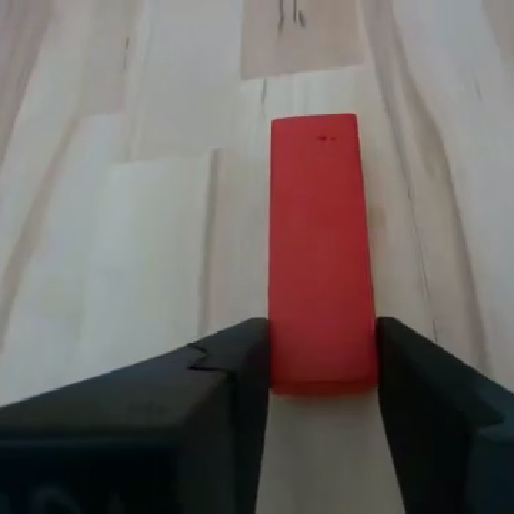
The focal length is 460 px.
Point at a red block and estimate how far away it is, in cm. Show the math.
Pixel: (320, 276)
Edges: (270, 258), (368, 253)
Size in pixels = √((368 - 270)² + (258 - 253)²) = 98 px
Actual size ≈ 2.4 cm
Depth = focal length × actual size / size in pixels = 460 × 2.4 / 98 = 11.3 cm
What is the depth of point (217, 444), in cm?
6.2
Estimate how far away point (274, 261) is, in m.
0.113
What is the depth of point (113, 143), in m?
0.159
